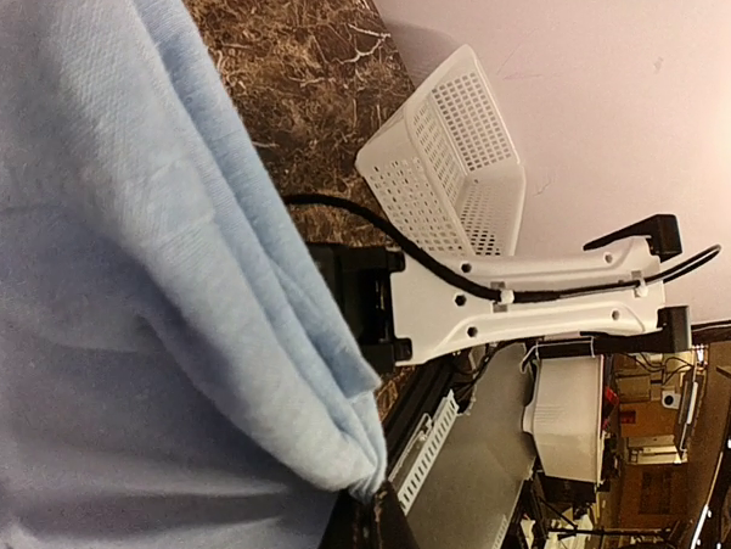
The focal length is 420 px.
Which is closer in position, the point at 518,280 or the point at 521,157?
the point at 518,280

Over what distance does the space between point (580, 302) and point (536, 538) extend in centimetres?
88.8

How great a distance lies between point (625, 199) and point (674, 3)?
13.90 inches

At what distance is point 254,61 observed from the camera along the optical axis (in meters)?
0.37

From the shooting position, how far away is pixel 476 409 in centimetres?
63.5

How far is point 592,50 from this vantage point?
1.730ft

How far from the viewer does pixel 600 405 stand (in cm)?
71.8

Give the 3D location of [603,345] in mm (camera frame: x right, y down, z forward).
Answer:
(495, 145, 763)

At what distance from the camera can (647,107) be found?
0.53 metres

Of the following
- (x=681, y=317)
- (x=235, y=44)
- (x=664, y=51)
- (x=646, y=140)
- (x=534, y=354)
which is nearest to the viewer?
(x=681, y=317)

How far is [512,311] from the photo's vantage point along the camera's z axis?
0.736 ft

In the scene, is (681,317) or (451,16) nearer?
(681,317)

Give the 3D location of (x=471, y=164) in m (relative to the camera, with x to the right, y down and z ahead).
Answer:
(0.188, -0.194, 0.708)

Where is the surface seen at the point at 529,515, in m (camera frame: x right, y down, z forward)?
(0.381, 0.554, 0.803)

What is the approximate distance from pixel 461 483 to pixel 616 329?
1.486 ft

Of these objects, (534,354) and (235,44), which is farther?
(534,354)

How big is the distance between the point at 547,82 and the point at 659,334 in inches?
20.43

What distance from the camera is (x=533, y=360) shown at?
0.87 m

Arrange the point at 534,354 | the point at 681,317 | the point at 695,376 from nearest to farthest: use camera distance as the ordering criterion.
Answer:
the point at 681,317, the point at 695,376, the point at 534,354

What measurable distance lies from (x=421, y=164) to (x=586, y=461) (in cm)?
78.1

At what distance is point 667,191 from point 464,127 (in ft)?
1.25

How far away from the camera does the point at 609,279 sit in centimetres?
22.9

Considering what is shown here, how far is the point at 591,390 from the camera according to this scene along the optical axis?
75.2 cm
